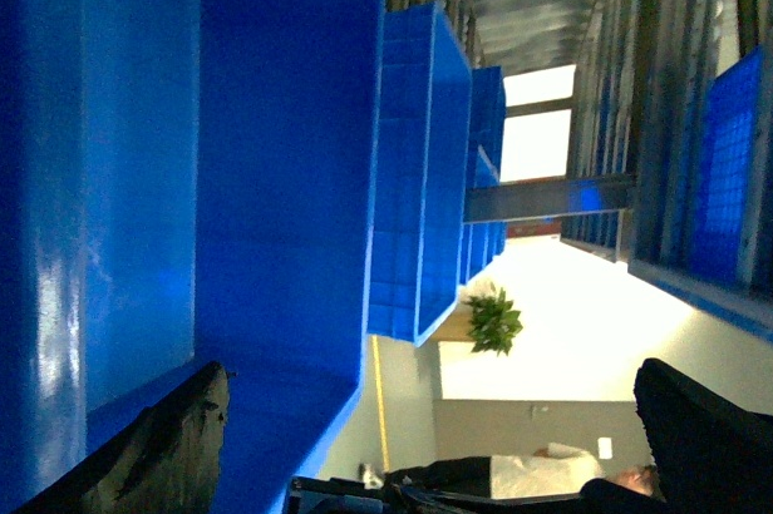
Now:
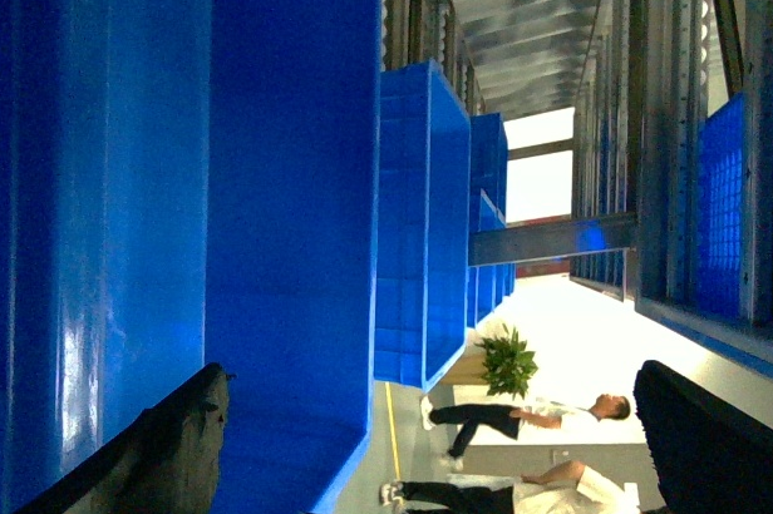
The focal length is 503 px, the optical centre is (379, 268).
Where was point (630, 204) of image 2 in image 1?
[629, 166]
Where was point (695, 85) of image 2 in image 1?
[708, 42]
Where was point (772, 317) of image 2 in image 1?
[769, 281]
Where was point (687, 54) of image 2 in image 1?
[702, 7]
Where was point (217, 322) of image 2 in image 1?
[207, 270]
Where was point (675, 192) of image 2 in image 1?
[678, 153]
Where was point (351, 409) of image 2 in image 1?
[344, 361]
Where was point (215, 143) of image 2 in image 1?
[205, 80]
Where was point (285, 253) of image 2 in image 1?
[279, 201]
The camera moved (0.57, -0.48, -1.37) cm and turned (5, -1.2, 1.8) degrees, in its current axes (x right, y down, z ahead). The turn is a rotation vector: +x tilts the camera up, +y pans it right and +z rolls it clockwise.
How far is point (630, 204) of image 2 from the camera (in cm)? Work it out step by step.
Same point in image 1: (629, 166)
Lens distortion: small
Corrected for the turn = (629, 166) rotated by (-5, 1.2, -1.8) degrees = (636, 202)
Disparity in x = 636 - 630 = 6 px, too small to triangulate
Depth ~ 109.3 cm
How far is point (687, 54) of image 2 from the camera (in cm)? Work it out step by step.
Same point in image 1: (702, 7)
Lens distortion: small
Corrected for the turn = (702, 7) rotated by (-5, 1.2, -1.8) degrees = (696, 48)
Disparity in x = 696 - 687 = 9 px, too small to triangulate
Depth ~ 86.3 cm
